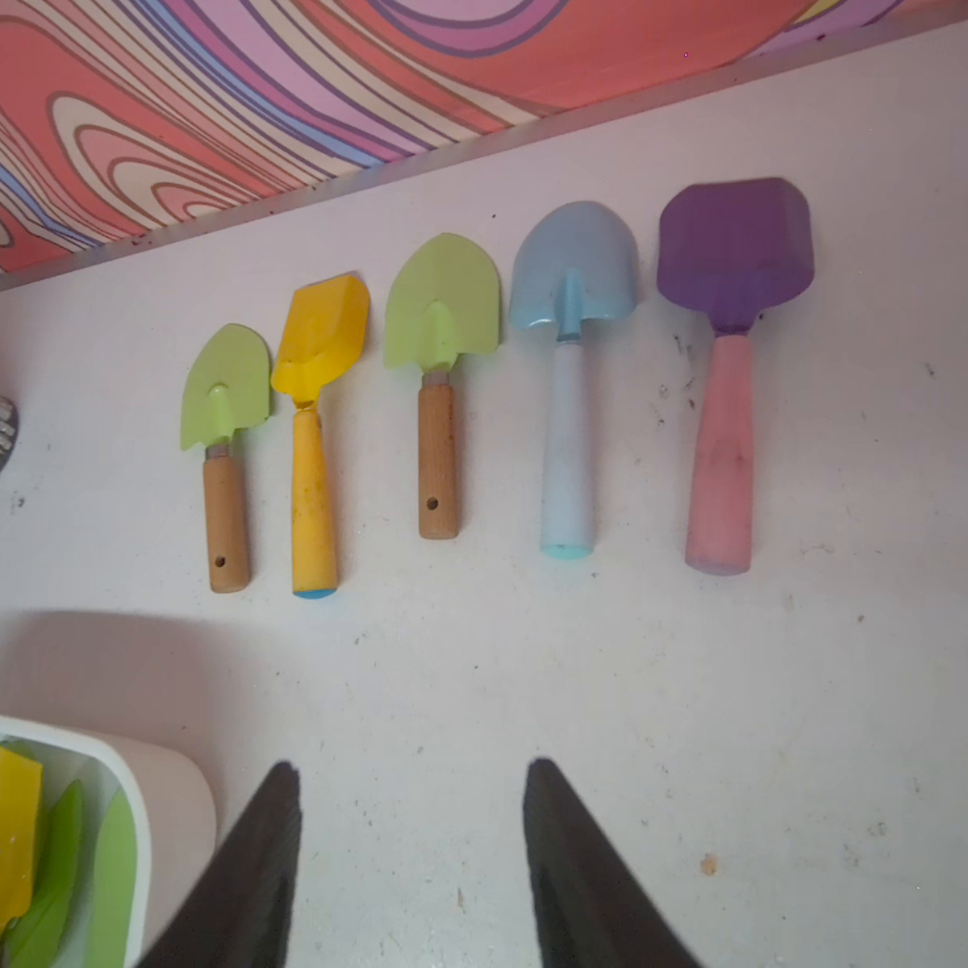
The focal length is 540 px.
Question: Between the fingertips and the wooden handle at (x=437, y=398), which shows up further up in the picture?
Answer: The wooden handle at (x=437, y=398) is further up in the picture.

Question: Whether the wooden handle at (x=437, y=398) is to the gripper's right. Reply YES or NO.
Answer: YES

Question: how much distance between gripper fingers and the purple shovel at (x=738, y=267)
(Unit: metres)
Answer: 0.275 metres from the fingertips.

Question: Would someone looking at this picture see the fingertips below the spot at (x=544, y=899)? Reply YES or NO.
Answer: NO.

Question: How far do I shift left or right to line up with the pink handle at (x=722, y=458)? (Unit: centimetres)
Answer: 13.9 centimetres to the right.

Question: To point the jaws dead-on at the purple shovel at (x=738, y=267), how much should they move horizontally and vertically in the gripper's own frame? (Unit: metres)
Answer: Move the gripper 0.158 metres to the right and 0.058 metres up.

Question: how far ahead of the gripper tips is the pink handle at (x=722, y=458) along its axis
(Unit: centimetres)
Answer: The pink handle at (x=722, y=458): 16.0 centimetres.

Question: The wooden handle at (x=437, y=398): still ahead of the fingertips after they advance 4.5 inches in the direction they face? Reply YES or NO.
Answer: YES

